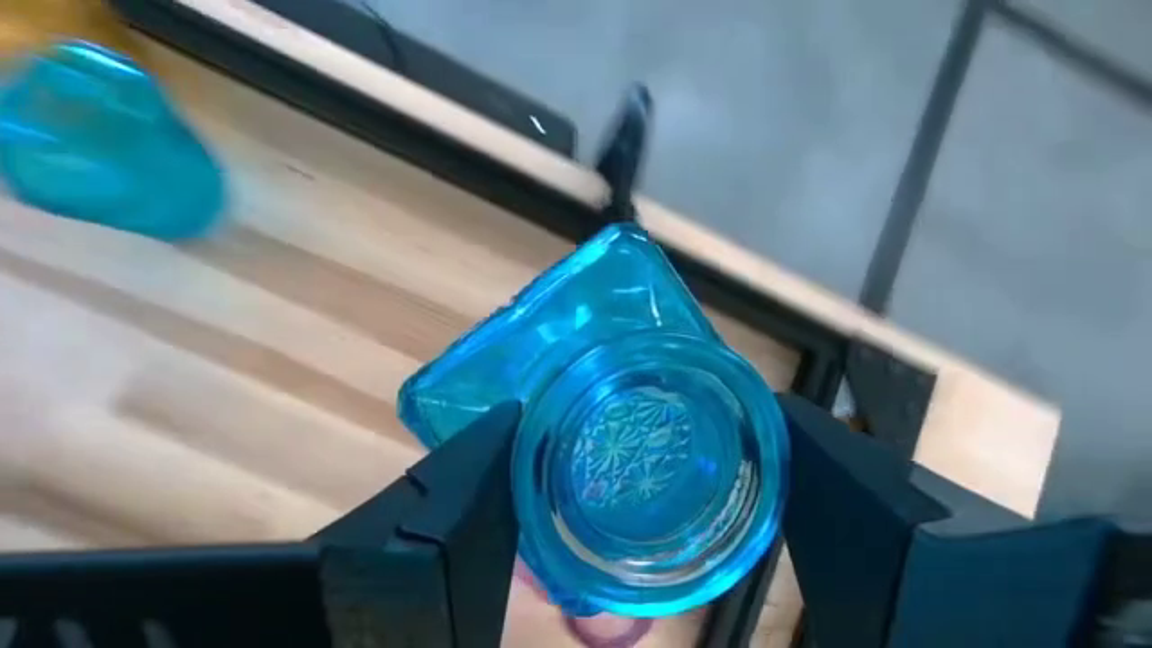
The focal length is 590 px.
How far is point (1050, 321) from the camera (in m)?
1.443
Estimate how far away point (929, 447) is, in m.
0.370
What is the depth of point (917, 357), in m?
0.372
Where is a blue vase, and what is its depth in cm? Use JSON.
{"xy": [650, 458], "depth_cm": 9.4}
